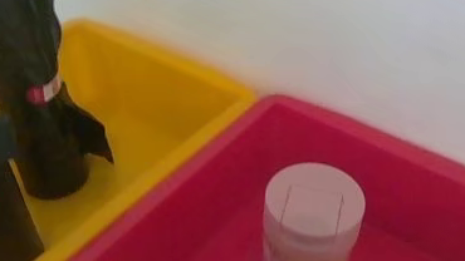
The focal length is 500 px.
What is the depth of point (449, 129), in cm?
28.7
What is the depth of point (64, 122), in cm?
31.3
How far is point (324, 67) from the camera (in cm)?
31.3
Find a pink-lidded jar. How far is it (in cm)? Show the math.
Pixel: (313, 201)
Endpoints: (264, 222), (350, 250)
Span in pixels = sqrt((350 - 264)^2 + (250 - 222)^2) = 90 px
Physical span: about 4.5 cm
Depth = focal length * physical span / span in pixels = 500 * 4.5 / 90 = 25.0 cm
